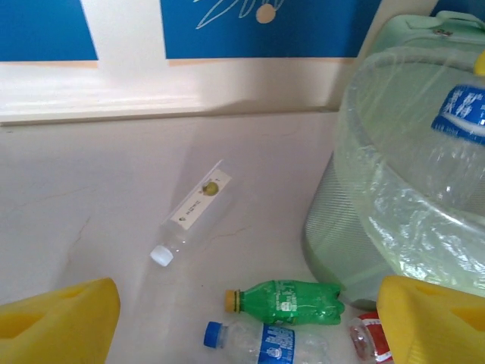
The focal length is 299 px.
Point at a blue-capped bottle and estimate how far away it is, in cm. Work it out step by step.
Position in the image: (265, 345)
Opposite edges: (204, 342), (325, 342)
Apparent size = 325 - 204 = 121 px
True size ≈ 15.4 cm
Distance from the camera = focal length * true size / apparent size = 299 * 15.4 / 121 = 38.1 cm
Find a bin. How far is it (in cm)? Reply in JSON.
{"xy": [394, 197], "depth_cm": 24.2}
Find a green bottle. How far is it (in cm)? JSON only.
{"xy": [284, 299], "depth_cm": 39.2}
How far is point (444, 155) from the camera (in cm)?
43.6
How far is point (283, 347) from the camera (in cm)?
35.8
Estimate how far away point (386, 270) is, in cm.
33.8
